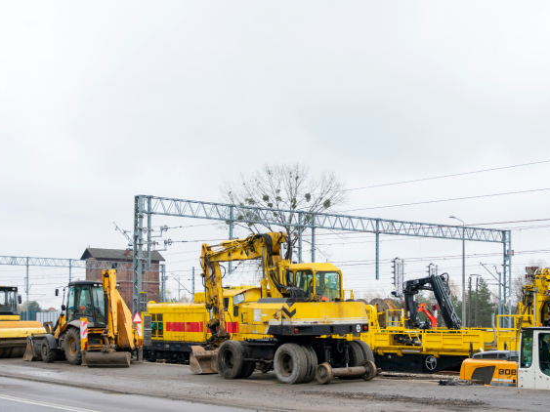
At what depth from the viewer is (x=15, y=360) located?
91.3 feet

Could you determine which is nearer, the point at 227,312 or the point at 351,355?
the point at 351,355

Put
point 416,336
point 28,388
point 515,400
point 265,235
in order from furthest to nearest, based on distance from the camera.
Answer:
1. point 416,336
2. point 265,235
3. point 28,388
4. point 515,400

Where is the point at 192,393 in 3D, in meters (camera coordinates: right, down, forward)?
(-1.92, 4.40, 16.66)

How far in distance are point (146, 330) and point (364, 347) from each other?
11476 mm

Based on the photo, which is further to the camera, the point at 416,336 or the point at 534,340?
the point at 416,336

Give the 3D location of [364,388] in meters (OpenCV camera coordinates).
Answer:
(2.25, 4.57, 17.78)

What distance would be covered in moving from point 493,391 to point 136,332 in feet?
46.3

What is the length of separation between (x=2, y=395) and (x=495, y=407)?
34.5ft

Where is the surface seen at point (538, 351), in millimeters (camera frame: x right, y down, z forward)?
(5896, 3267, 15753)

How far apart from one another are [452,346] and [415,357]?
5.25 feet

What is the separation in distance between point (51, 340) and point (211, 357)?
7.63 metres

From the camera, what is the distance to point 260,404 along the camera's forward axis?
1468 centimetres

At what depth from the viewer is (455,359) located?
80.5ft

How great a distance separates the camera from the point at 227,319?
23.3m

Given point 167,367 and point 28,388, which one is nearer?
point 28,388

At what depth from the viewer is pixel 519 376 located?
1607 centimetres

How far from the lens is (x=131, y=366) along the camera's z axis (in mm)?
24657

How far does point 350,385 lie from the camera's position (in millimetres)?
18395

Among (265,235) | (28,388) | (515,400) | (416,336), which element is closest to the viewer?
(515,400)

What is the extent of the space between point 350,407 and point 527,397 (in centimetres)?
376

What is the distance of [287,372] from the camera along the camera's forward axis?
19.0 metres

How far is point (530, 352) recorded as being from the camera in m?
15.9
